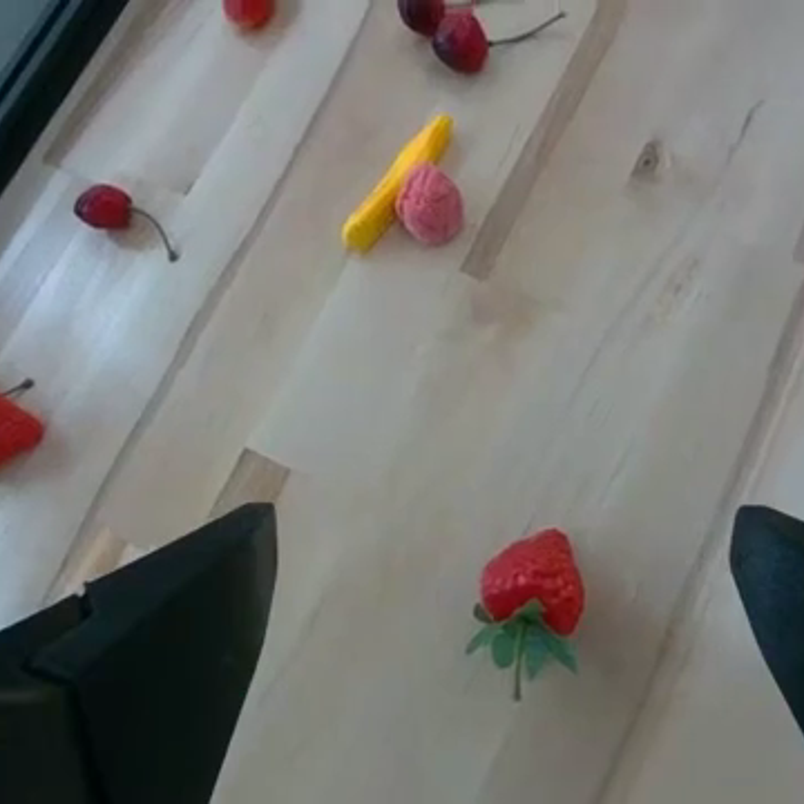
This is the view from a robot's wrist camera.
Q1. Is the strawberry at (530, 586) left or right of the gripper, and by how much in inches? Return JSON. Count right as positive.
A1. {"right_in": 0.6}

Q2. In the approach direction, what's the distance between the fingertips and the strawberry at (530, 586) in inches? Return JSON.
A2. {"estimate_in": 3.4}

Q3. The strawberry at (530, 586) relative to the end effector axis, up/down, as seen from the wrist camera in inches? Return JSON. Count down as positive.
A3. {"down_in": 2.6}

